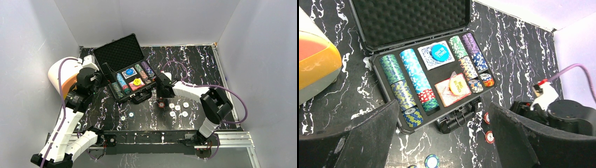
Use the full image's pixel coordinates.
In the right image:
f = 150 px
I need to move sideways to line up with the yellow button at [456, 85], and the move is 3.4 cm right.
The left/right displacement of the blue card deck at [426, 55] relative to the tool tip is 4.5 cm left.
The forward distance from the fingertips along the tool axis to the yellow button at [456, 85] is 17.4 cm.
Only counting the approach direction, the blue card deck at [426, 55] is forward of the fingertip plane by 24.1 cm.
